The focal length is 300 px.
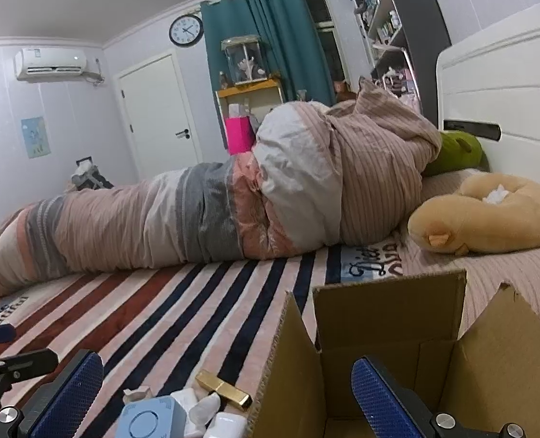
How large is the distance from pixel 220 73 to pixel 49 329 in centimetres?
289.9

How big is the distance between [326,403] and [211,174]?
0.60 meters

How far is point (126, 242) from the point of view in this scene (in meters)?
0.71

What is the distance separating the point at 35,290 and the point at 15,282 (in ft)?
0.31

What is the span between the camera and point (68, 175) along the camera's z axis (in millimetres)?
2457

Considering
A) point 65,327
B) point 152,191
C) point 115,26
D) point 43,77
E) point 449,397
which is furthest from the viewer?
point 115,26

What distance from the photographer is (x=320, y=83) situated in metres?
2.70

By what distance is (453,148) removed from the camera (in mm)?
715

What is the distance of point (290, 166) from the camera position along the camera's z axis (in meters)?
0.61

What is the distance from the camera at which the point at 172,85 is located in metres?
3.08

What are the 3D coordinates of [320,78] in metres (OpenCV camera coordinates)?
(0.535, -1.404, 2.681)

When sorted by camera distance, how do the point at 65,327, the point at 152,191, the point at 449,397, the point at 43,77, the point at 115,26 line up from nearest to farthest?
the point at 449,397
the point at 65,327
the point at 152,191
the point at 43,77
the point at 115,26

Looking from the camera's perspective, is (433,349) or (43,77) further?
(43,77)

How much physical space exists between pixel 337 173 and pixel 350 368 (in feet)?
1.40

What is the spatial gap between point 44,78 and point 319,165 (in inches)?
123.08

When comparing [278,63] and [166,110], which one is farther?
[166,110]

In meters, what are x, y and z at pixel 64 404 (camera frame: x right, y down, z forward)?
(-0.065, 0.058, 0.064)

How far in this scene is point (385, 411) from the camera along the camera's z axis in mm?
80

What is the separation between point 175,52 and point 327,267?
3.29 meters

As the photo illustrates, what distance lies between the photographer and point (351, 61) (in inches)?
104.79

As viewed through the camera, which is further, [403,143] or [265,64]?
[265,64]

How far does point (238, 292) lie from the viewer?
594 mm

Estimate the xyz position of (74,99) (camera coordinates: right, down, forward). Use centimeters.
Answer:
(-204.6, -143.1, 256.1)
